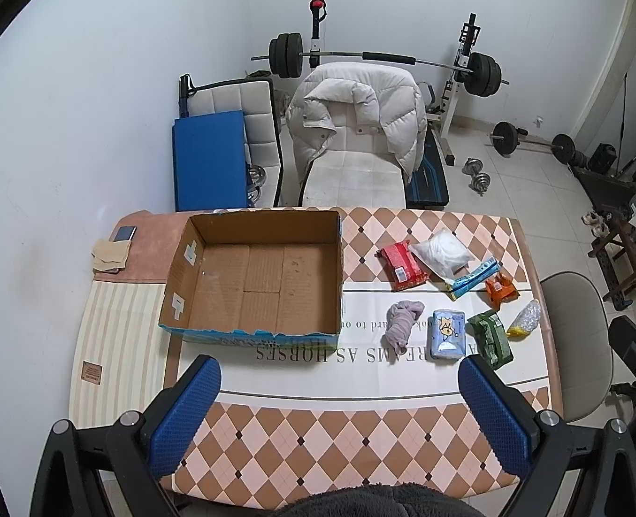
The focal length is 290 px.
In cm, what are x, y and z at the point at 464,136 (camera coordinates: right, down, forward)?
(121.2, -104.7, 204.2)

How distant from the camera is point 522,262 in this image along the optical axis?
2.020 feet

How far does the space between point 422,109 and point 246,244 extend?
0.940 meters

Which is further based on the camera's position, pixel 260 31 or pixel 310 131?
pixel 260 31

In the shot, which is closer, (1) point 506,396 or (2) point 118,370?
(1) point 506,396

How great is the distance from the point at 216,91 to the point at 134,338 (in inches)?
38.05

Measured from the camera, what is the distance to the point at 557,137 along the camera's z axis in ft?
6.168

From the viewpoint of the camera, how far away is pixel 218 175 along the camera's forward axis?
1054mm

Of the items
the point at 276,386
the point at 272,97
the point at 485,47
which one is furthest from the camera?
the point at 485,47

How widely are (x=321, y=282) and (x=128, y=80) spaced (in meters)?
0.900

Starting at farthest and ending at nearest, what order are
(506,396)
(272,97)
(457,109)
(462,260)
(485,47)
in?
1. (457,109)
2. (485,47)
3. (272,97)
4. (462,260)
5. (506,396)

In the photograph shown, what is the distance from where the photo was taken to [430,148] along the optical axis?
1.698 meters

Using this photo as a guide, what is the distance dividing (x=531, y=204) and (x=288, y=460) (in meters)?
2.157

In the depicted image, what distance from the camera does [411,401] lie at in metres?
0.477

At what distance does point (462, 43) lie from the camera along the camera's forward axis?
1.301m

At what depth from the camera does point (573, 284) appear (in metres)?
0.491

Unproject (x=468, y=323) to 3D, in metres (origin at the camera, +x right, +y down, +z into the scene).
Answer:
(0.322, 0.139, 0.547)

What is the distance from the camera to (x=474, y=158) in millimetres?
1898

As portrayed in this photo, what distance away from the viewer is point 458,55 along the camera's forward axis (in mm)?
1401

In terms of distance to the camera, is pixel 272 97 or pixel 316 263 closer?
pixel 316 263

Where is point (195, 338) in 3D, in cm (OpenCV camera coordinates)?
(-24.5, 15.6, 52.2)

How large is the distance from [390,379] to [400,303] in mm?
151

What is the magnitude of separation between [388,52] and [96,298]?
7.308 ft
